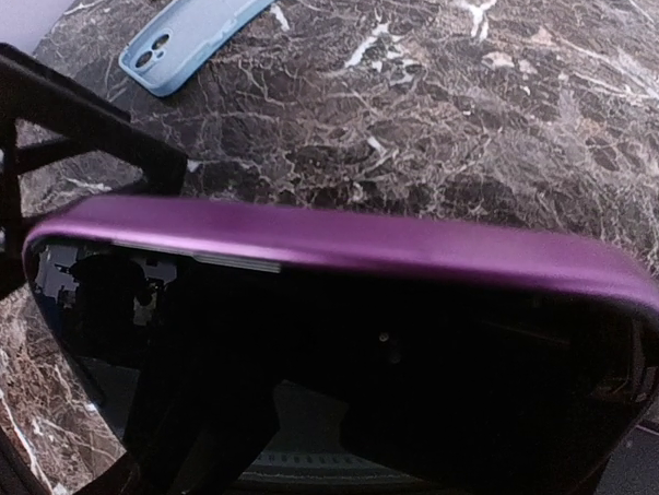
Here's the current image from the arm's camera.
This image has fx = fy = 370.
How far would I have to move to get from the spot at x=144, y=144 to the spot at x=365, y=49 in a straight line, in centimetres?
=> 13.4 centimetres
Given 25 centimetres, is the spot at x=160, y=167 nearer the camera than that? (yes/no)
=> yes
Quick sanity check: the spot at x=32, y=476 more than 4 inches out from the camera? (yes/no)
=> yes
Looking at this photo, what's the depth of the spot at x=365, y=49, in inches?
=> 7.1 inches
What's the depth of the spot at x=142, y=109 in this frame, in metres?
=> 0.208 metres
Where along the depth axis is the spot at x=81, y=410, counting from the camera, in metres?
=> 0.157 metres
